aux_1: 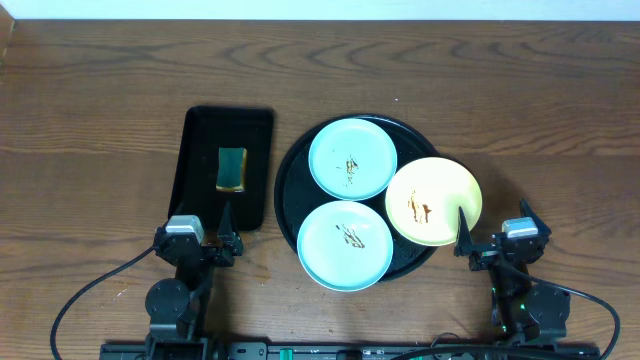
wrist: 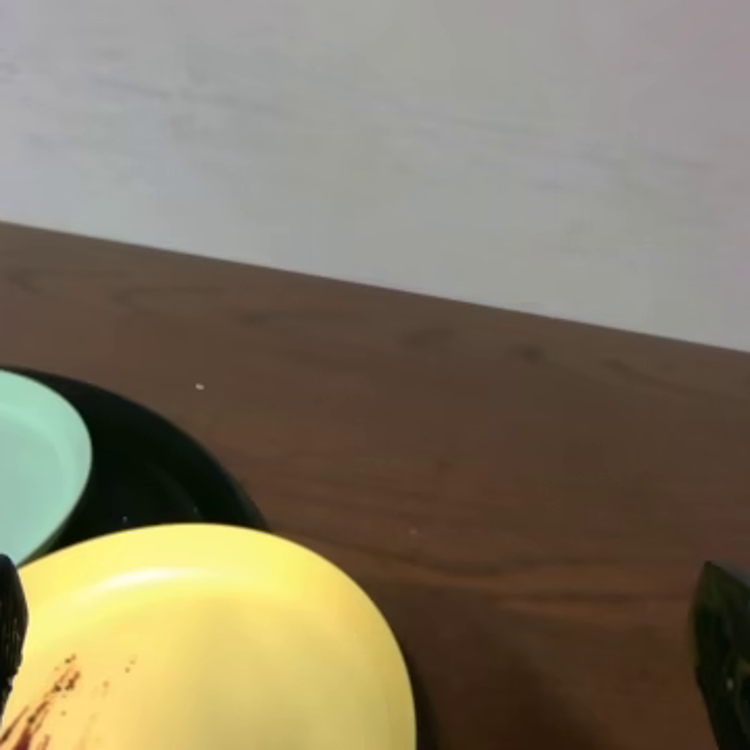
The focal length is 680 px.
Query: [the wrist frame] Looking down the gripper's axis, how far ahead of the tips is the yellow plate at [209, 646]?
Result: 11.7 centimeters
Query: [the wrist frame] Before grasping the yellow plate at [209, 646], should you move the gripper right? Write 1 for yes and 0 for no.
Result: 0
